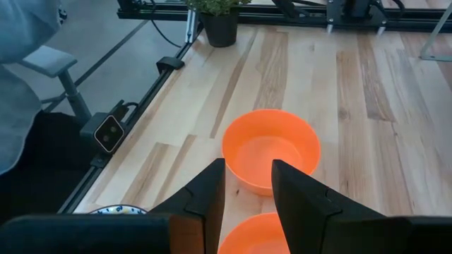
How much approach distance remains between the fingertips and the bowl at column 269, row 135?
That'd be 8.5 inches.

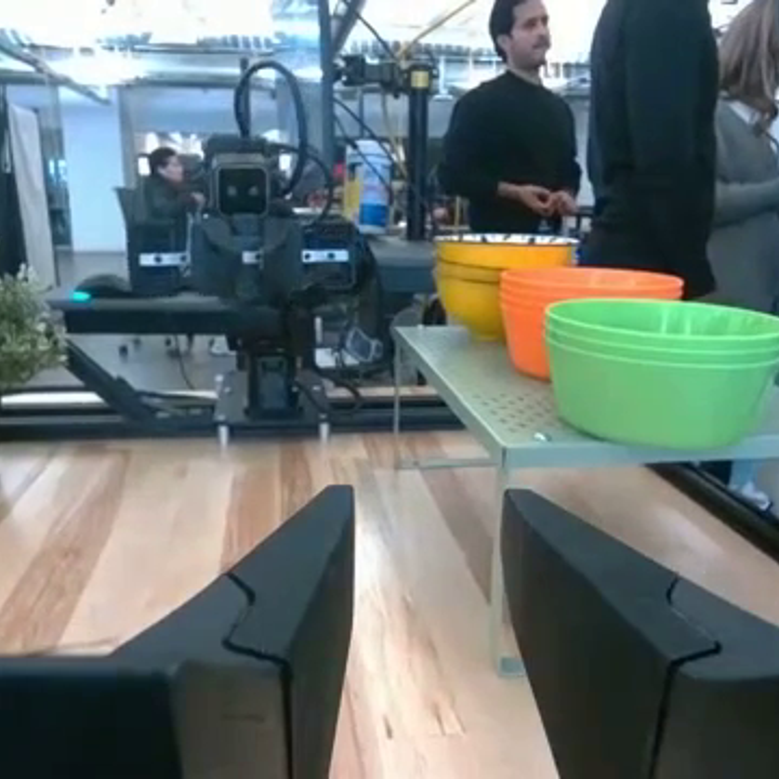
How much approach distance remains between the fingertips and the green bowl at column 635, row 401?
That'd be 9.1 inches.

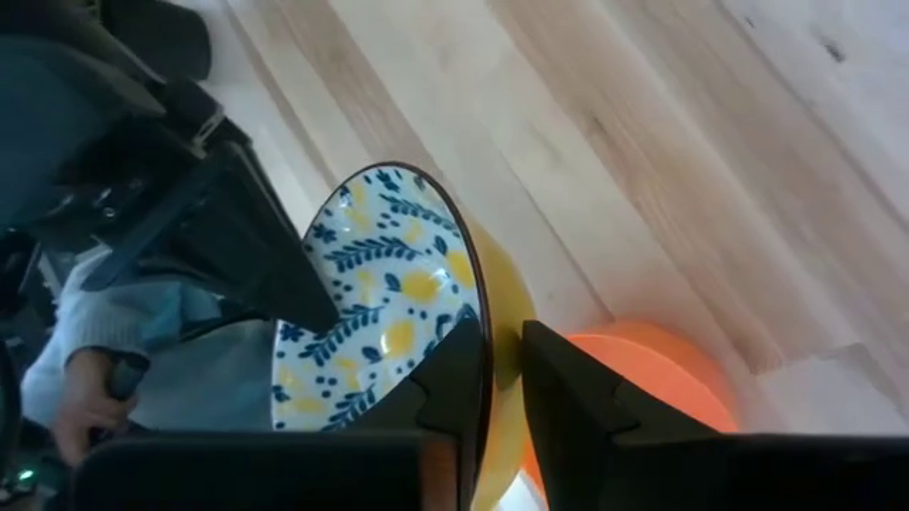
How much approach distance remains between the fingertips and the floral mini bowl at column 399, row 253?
That'd be 2.1 inches.

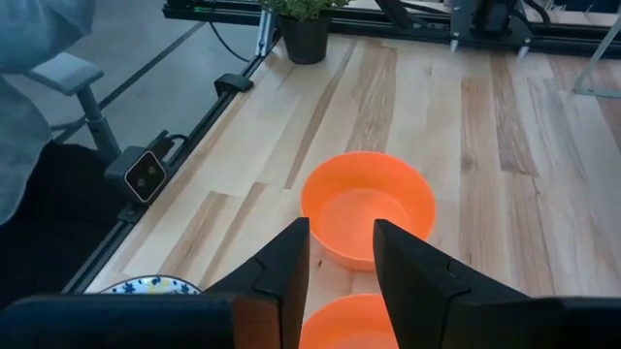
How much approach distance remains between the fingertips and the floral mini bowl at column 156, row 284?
That'd be 3.6 inches.

